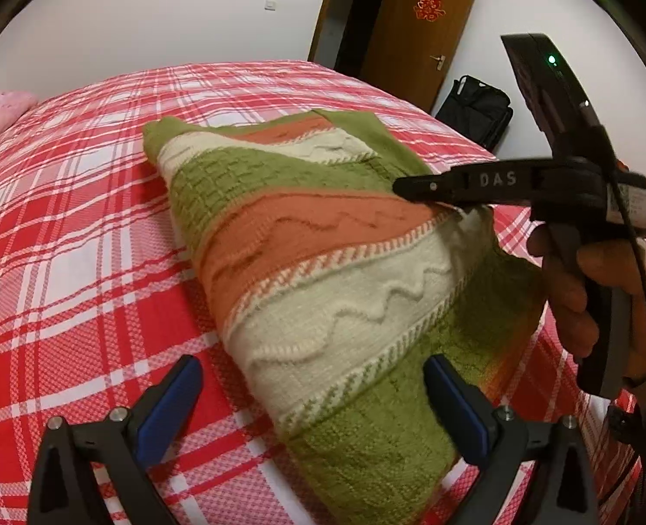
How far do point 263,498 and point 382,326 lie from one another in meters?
0.076

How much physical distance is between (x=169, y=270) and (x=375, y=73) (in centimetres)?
276.0

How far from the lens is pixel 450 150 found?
0.425 metres

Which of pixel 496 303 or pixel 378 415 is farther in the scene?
pixel 496 303

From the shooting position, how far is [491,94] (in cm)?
136.7

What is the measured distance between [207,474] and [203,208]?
0.104 meters

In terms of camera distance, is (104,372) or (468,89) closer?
(104,372)

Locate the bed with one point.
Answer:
(80, 211)

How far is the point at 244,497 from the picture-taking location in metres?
0.063

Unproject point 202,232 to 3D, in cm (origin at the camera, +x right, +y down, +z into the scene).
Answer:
(-4.7, -1.2, 9.6)

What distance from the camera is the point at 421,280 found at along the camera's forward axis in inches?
4.15

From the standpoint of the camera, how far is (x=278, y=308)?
0.075 metres

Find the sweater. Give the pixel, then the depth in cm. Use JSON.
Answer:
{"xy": [319, 263], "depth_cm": 8.4}

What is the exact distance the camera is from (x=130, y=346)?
9.2 centimetres

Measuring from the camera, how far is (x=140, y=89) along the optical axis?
383mm

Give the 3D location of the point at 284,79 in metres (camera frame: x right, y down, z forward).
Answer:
(-0.090, -0.460, 0.545)

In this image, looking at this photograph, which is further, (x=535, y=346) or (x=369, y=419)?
(x=535, y=346)

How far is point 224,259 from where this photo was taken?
0.086 meters

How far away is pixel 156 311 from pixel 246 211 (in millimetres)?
68
